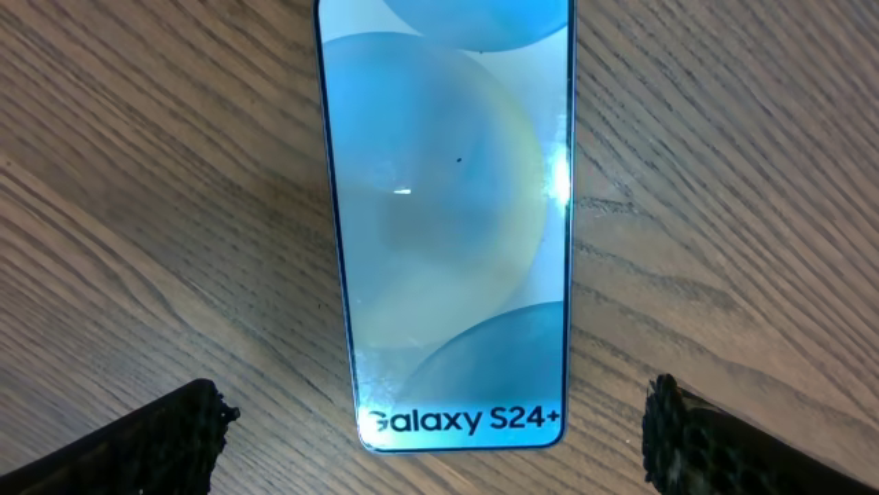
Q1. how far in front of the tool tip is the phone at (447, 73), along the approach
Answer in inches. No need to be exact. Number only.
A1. 3

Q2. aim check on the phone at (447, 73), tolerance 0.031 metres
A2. No.

